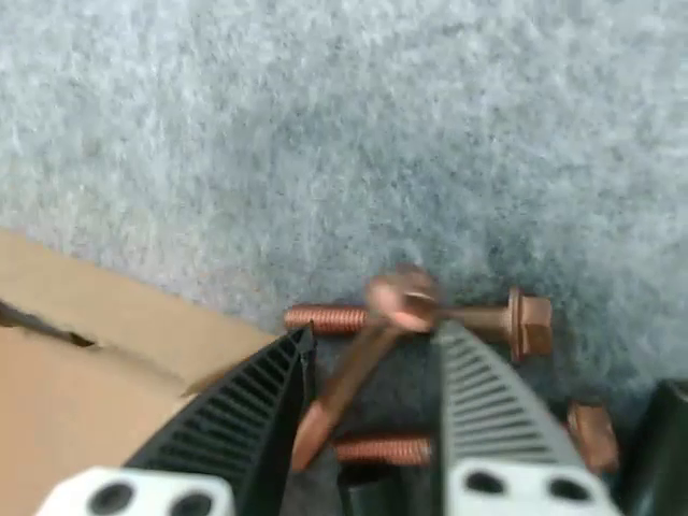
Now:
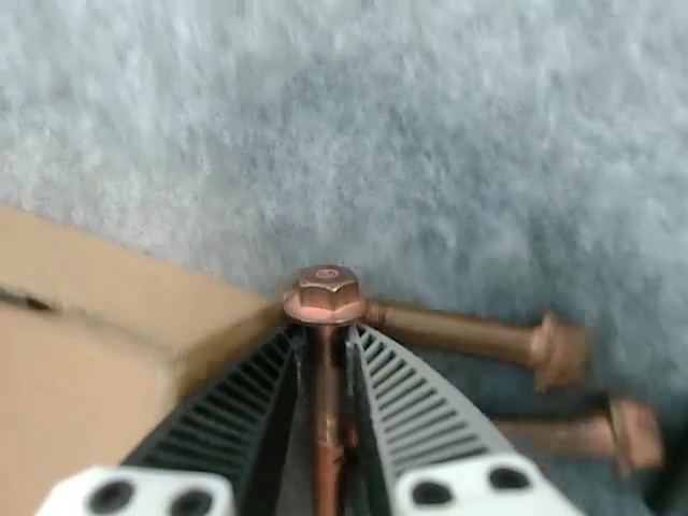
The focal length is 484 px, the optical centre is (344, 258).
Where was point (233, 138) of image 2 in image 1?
[232, 183]
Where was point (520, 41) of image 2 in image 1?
[463, 83]
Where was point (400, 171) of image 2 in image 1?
[371, 201]
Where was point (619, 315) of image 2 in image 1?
[576, 319]
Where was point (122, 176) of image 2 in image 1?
[142, 222]
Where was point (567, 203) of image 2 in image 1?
[517, 220]
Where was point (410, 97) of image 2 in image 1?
[375, 137]
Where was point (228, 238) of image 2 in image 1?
[230, 269]
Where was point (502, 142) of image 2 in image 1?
[456, 170]
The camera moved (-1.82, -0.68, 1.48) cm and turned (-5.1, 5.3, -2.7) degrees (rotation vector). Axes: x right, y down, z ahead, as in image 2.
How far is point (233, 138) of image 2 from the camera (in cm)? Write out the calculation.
Same point in image 1: (232, 183)
Lens distortion: small
Without the rotation = (232, 183) rotated by (5.1, -5.3, 2.7) degrees = (186, 129)
Parallax in x = 186 - 233 = -47 px
Pixels from centre = 186 - 344 = -158 px
Depth = (focal length * move right - pixels from centre * move ahead) / parallax = (484 * (-1.82) - (-158) * 1.48) / (-47) = (-880.88 - (-233.84)) / (-47) = -647.04 / (-47) = 13.8 cm
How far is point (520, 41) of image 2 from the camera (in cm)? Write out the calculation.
Same point in image 1: (463, 83)
Lens distortion: small
Without the rotation = (463, 83) rotated by (5.1, -5.3, 2.7) degrees = (429, 41)
Parallax in x = 429 - 520 = -91 px
Pixels from centre = 429 - 344 = 85 px
Depth = (focal length * move right - pixels from centre * move ahead) / parallax = (484 * (-1.82) - 85 * 1.48) / (-91) = (-880.88 - 125.8) / (-91) = -1006.68 / (-91) = 11.1 cm
